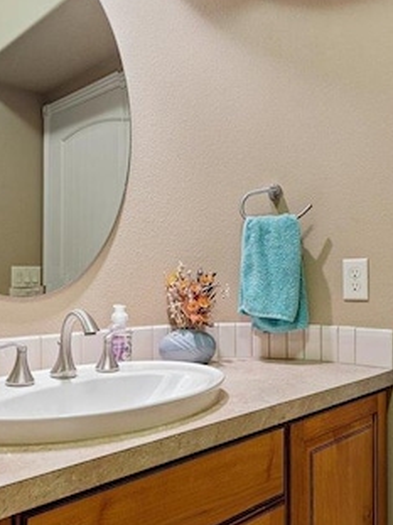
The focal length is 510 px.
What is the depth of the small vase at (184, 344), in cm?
140.0
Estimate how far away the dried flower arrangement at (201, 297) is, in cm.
146.1
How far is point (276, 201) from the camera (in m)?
1.648
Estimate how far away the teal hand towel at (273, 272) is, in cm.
151.7
